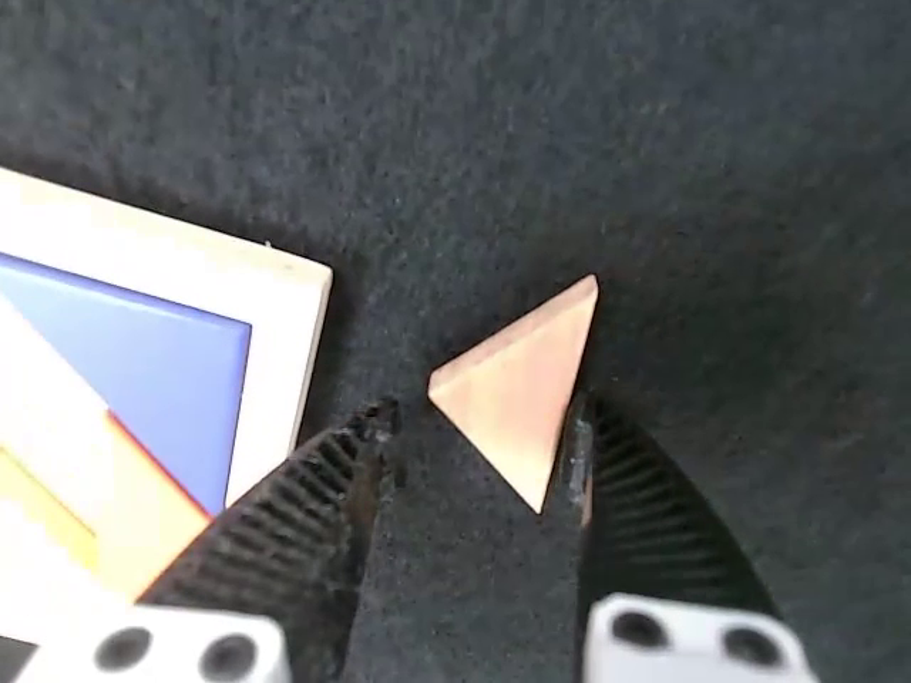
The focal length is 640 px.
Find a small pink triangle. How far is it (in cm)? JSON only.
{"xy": [520, 386], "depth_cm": 11.9}
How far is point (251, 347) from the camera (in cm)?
11.3
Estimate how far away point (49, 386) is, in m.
0.12
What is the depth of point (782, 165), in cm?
10.0
